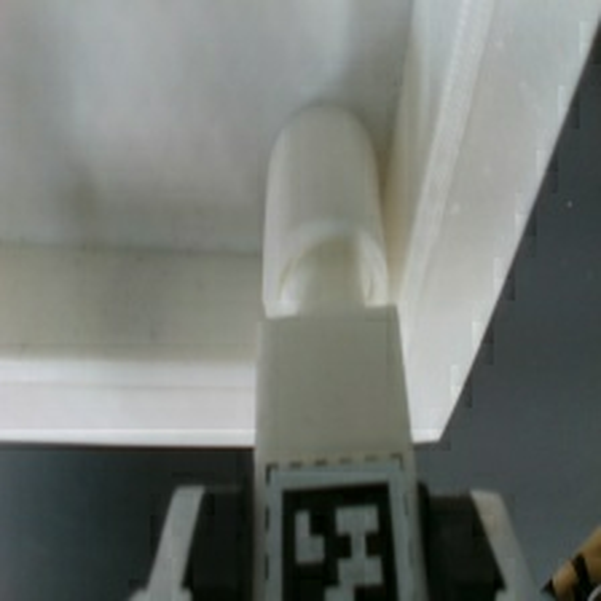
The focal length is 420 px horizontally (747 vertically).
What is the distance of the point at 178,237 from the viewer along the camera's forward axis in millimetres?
136

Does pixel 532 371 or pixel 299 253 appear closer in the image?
pixel 299 253

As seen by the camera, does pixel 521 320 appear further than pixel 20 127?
Yes

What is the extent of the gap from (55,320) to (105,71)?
0.046 metres

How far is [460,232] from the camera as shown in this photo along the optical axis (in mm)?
102

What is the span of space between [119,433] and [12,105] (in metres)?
0.062

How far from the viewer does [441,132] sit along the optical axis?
89 mm

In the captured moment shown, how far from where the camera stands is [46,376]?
0.406 ft

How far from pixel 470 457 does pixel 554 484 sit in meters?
0.057

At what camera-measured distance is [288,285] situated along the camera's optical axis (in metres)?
0.095

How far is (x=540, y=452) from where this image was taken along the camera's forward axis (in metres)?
0.217

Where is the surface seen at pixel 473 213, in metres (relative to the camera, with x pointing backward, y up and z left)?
(-0.100, 0.011, -0.040)

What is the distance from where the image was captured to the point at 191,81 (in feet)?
0.368

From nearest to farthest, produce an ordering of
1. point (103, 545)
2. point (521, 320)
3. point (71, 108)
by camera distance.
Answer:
point (71, 108)
point (521, 320)
point (103, 545)

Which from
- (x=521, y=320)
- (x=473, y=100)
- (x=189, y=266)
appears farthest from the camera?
(x=521, y=320)

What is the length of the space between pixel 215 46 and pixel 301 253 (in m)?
0.039

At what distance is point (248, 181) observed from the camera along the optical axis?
0.127 meters

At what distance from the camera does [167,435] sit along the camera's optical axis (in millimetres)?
140

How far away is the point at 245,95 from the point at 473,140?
0.058 meters

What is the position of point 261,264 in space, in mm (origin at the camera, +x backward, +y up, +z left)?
(-140, 6, 14)

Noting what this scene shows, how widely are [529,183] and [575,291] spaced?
3.31 inches

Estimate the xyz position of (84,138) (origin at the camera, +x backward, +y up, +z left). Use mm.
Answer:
(-119, 25, 62)

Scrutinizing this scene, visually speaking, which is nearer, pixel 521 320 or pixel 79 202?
pixel 79 202
